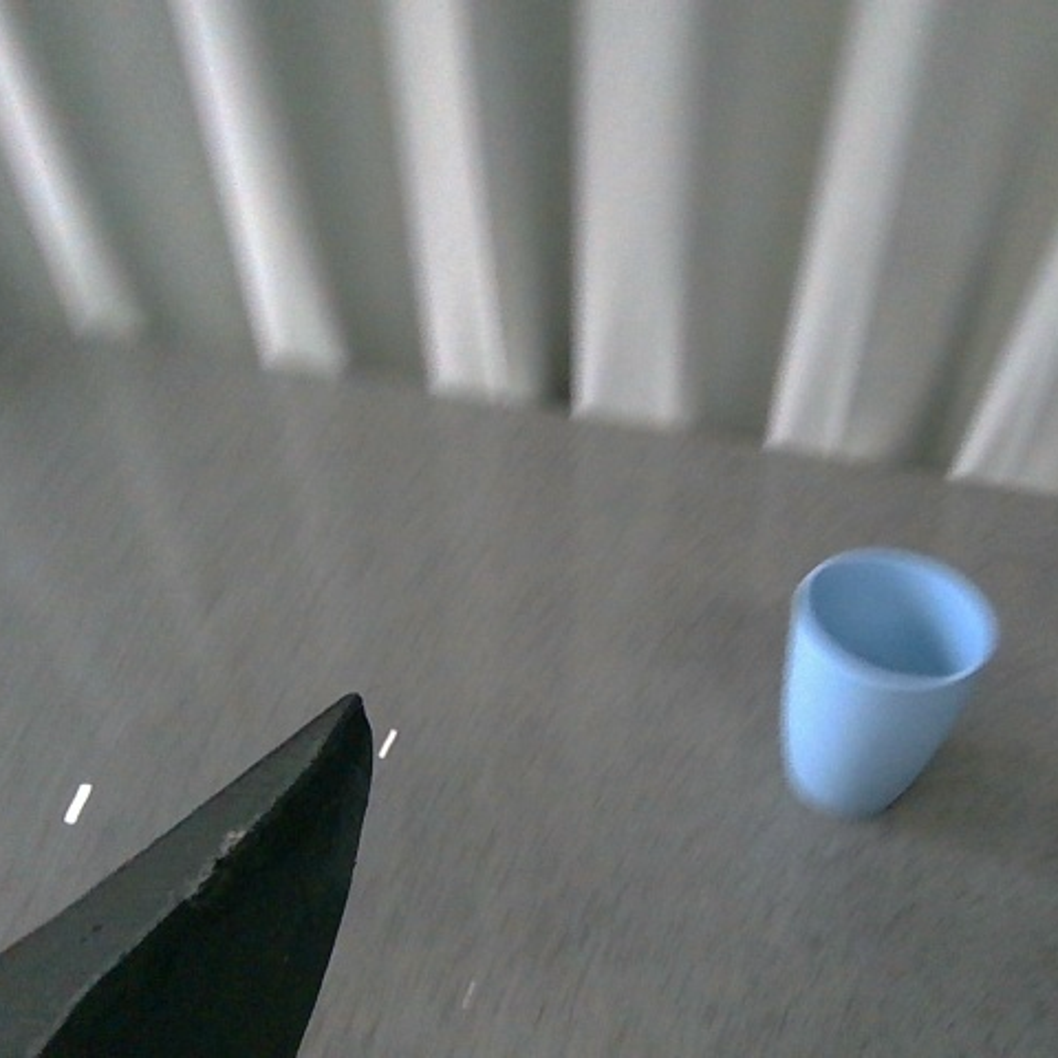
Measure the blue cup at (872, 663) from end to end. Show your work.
Actual span ≈ 12.3 cm
Edge pixels: (804, 801), (925, 559)
Span in the image = √((925 - 804)² + (801 - 559)²) = 271 px
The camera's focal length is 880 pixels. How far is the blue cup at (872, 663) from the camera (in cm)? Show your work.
Depth = focal length × actual span / span in the image = 880 × 12.3 / 271 = 39.9 cm
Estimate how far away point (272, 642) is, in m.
0.466
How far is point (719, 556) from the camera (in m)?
0.542
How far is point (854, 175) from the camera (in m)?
0.516
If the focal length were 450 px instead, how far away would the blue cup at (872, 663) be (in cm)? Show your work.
Depth = focal length × actual span / span in the image = 450 × 12.3 / 271 = 20.4 cm
